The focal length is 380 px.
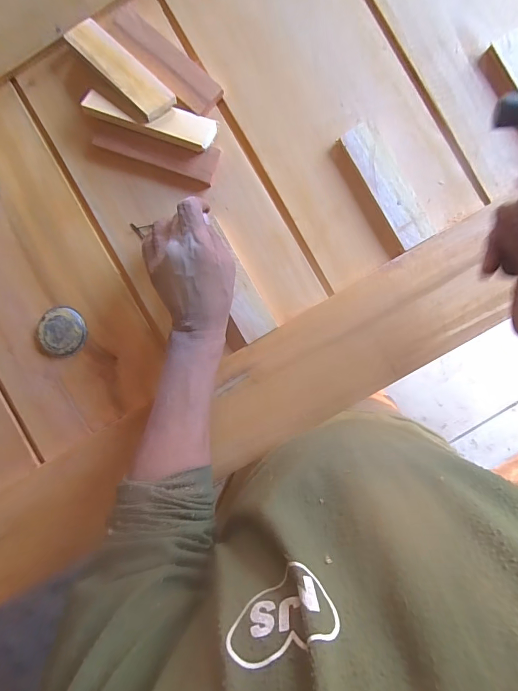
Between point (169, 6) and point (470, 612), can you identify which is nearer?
point (470, 612)

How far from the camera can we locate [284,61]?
44.9cm

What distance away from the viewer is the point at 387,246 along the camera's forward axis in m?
0.45

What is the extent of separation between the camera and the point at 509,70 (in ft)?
1.40

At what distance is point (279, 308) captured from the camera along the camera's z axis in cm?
46.4

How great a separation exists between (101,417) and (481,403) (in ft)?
4.22

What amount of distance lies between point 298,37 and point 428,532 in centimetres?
52.8

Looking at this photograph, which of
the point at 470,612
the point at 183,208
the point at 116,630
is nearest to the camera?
the point at 470,612

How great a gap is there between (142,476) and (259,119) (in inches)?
16.53

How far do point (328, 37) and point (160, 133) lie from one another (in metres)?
0.23

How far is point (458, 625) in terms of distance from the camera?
0.18 m

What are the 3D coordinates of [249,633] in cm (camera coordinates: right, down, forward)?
(-0.5, 15.5, 20.4)

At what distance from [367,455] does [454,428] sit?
1.18 m

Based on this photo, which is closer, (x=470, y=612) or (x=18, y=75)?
(x=470, y=612)

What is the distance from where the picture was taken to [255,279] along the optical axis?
0.46 m

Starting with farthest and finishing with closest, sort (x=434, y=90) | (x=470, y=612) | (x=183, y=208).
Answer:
1. (x=434, y=90)
2. (x=183, y=208)
3. (x=470, y=612)

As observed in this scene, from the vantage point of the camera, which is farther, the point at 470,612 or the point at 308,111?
the point at 308,111

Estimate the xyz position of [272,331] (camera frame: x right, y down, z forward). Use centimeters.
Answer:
(1.6, -1.7, 45.4)

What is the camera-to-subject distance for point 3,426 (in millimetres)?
479

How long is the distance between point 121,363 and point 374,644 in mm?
391

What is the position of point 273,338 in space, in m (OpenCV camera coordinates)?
(0.018, -0.008, 0.455)

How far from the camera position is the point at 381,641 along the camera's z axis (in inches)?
7.40

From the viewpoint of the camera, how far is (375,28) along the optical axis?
0.45m
